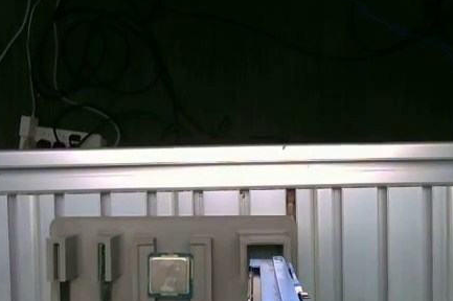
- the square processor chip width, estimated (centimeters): 3.4
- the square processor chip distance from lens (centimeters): 33.7
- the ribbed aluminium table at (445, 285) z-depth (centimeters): 36.5
